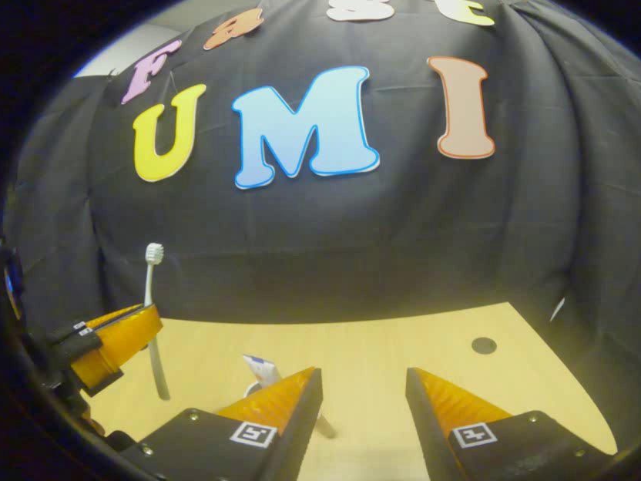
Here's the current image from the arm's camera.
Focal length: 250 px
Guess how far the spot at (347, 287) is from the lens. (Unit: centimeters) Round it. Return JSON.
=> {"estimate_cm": 53}
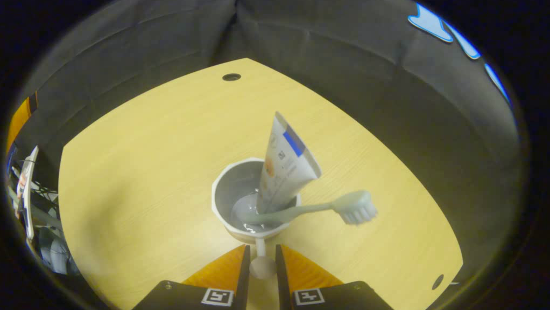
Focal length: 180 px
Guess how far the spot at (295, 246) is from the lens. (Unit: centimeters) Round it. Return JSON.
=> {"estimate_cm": 20}
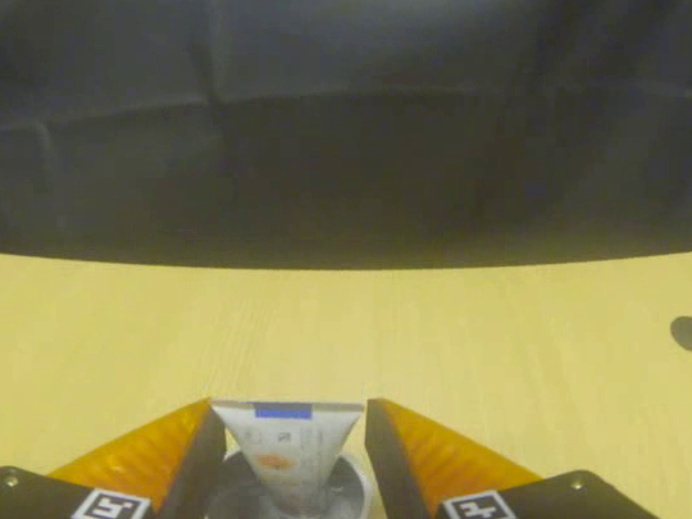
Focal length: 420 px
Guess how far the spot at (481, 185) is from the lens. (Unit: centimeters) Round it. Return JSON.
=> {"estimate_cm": 39}
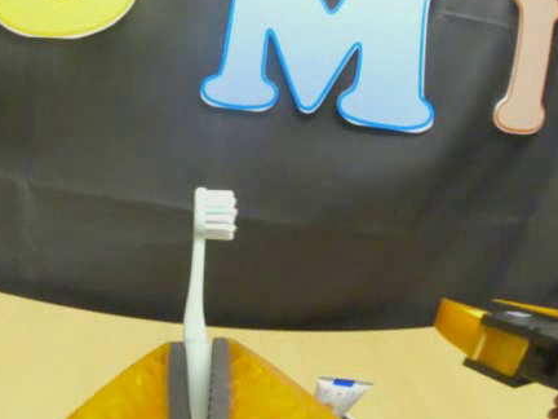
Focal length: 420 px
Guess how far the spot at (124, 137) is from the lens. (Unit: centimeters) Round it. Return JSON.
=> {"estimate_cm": 67}
